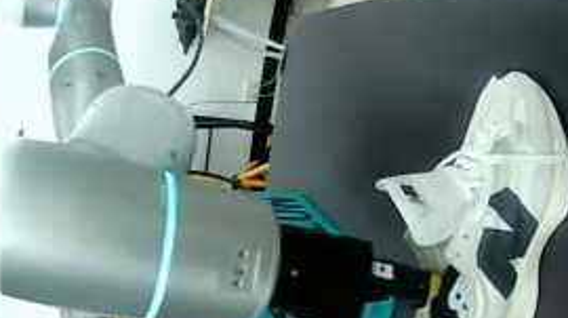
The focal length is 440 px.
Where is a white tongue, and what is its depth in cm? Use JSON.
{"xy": [430, 199], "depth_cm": 35.4}
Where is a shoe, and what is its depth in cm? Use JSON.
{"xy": [495, 199], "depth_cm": 37.1}
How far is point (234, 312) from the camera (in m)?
0.27
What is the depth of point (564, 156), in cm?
36.4
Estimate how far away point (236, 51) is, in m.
3.19
